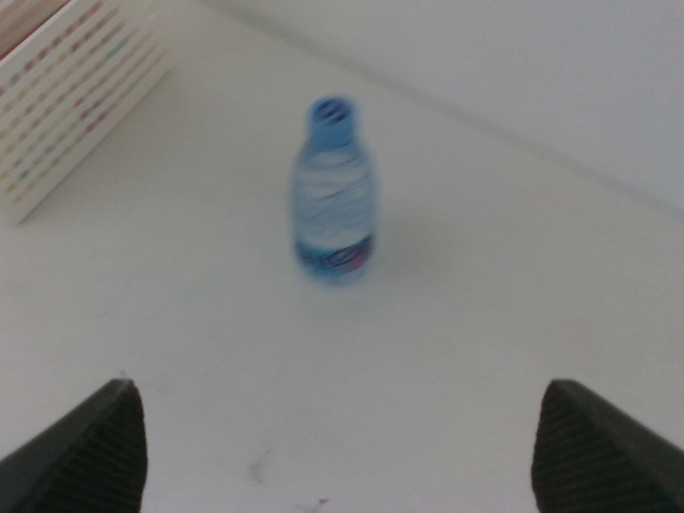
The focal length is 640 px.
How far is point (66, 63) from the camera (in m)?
0.53
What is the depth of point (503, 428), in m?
0.47
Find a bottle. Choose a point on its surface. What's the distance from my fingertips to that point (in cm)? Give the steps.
Where the fingertips would meet: pixel (340, 426), depth ≈ 11.9 cm
Bottle: pixel (335, 194), depth ≈ 43.5 cm
Ahead = object depth - fingertip depth = 43.5 - 11.9 = 31.6 cm
Right of the fingertips ≈ 1.4 cm
Down from the fingertips ≈ -7.2 cm
Total distance = sqrt(ahead^2 + right^2 + down^2) = sqrt(31.6^2 + 1.4^2 + (-7.2)^2) = 32.4 cm
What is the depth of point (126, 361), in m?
0.51
